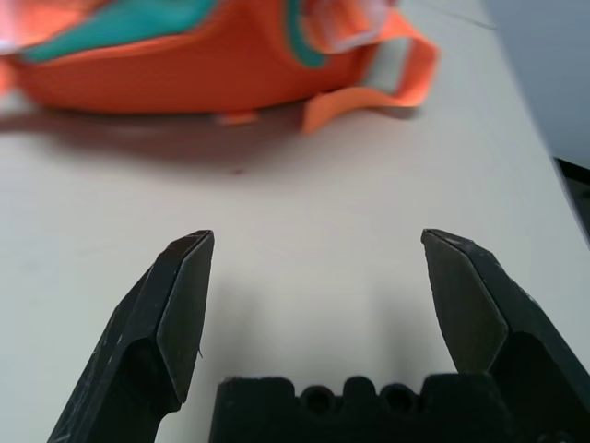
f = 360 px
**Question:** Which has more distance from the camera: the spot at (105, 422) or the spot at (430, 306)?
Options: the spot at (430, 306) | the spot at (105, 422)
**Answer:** the spot at (430, 306)

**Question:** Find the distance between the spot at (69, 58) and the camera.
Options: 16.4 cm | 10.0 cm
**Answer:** 16.4 cm

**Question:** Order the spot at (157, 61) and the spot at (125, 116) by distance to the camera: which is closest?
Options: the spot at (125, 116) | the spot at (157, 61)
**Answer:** the spot at (157, 61)

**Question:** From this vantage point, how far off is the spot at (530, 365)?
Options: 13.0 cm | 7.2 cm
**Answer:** 7.2 cm

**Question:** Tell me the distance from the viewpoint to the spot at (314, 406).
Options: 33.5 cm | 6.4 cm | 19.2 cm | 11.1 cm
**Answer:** 6.4 cm

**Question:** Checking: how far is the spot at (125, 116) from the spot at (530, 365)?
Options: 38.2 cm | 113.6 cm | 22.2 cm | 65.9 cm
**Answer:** 22.2 cm

